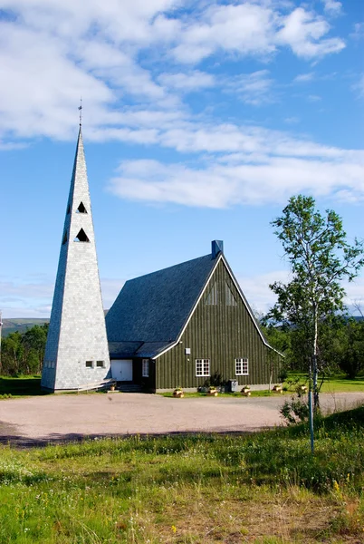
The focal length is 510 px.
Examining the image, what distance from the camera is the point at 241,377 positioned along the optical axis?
36594mm

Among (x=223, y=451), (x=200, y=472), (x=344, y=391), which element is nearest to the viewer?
(x=200, y=472)

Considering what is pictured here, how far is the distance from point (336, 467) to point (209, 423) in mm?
9650

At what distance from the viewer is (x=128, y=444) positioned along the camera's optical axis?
13.6 m

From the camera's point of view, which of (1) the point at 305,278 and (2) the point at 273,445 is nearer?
(2) the point at 273,445

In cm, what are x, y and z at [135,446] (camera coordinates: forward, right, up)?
(1343, -122, -455)

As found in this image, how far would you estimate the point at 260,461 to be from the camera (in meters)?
10.9

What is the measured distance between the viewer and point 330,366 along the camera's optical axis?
18.3 metres

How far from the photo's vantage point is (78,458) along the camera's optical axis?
12156mm

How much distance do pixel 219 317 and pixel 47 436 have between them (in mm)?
21509

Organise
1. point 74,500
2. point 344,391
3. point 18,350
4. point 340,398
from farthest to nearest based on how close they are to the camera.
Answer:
point 18,350 → point 344,391 → point 340,398 → point 74,500

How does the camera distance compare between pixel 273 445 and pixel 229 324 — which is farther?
pixel 229 324

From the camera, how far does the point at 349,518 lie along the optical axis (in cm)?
698

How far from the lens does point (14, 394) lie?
33750 mm

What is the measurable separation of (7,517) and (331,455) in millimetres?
6663

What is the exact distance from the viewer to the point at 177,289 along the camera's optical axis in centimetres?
4003

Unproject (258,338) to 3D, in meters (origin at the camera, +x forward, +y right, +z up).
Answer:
(37.69, 5.60, -4.87)

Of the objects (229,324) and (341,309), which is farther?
(229,324)

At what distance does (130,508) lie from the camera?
25.1 feet

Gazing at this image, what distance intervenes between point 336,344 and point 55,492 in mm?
12417

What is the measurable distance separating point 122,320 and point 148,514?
39.5 meters

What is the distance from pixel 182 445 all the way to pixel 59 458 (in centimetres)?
315

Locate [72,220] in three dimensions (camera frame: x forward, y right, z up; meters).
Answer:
(37.69, -7.99, 3.74)
